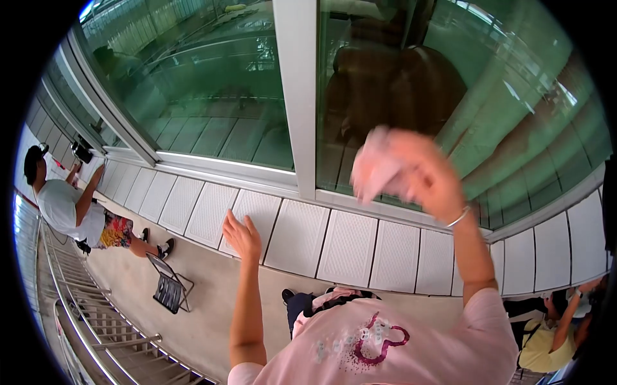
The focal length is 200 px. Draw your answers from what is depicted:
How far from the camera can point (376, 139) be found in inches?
8.68

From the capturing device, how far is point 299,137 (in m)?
0.315

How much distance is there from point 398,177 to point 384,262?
0.339m

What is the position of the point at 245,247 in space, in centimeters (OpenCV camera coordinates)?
(-17.0, 10.1, 44.2)

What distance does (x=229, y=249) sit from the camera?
51.1cm

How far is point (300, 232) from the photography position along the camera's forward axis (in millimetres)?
535

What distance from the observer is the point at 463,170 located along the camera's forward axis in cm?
45.6

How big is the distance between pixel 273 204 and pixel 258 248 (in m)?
0.160

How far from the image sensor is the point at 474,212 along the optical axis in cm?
55.7

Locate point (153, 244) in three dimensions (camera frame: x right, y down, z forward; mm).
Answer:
(-1520, 369, 1353)

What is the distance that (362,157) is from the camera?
23.6 cm

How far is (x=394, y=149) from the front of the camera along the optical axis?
0.690 ft

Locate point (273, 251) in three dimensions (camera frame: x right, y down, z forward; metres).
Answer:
(-0.117, 0.127, 0.516)

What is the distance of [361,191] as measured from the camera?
0.838 feet
